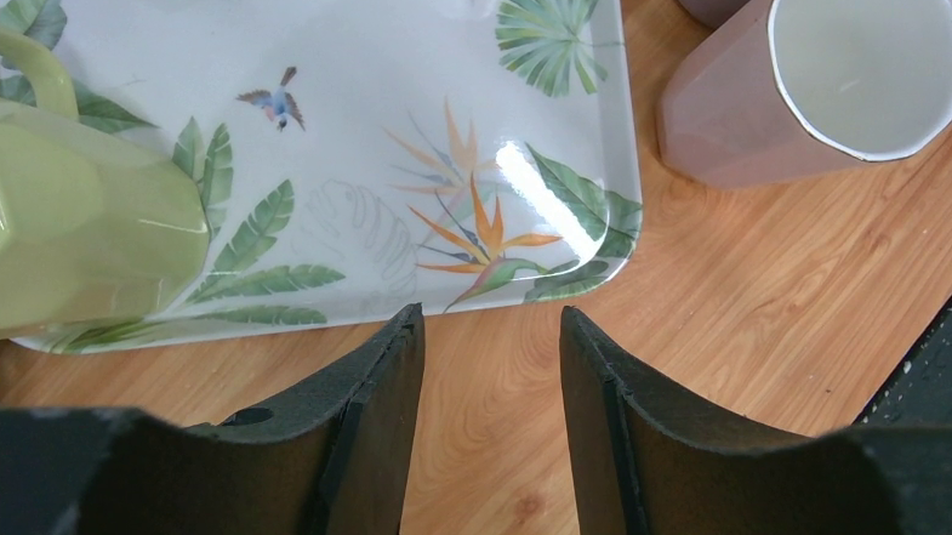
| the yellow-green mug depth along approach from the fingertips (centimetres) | 3.2 |
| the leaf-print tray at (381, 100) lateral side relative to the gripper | left |
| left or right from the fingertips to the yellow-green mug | left |
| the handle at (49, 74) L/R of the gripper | left |
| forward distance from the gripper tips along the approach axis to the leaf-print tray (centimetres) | 14.5 |
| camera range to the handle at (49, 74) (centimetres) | 21.9 |
